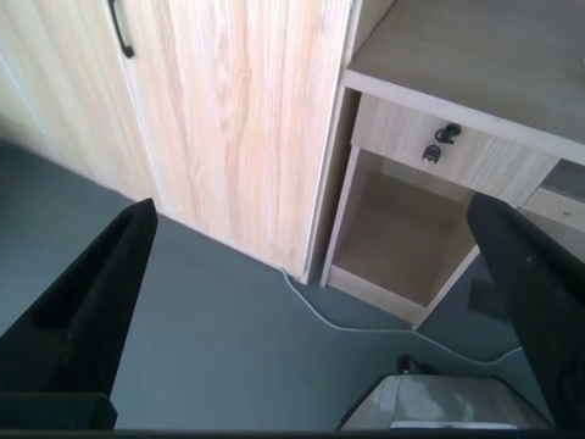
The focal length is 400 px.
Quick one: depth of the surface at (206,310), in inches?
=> That's 42.4 inches.
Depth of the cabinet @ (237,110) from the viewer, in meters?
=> Depth: 0.744 meters.
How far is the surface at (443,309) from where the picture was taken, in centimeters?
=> Roughly 114.4 centimeters.
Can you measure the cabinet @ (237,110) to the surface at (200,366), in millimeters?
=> I'd say 631 millimeters.
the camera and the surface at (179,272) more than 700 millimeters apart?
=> Yes
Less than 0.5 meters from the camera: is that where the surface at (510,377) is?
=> No
